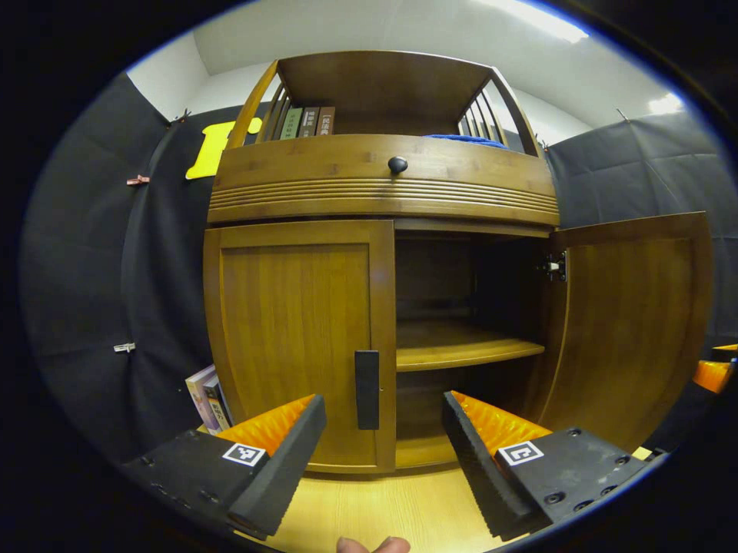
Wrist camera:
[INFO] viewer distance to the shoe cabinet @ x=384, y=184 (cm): 31.3
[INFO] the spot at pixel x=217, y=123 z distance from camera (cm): 69.8
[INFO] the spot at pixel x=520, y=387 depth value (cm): 37.2
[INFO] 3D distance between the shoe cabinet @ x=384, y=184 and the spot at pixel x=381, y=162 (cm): 4.2
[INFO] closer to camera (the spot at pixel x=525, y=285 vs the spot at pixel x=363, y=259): spot at pixel x=363, y=259
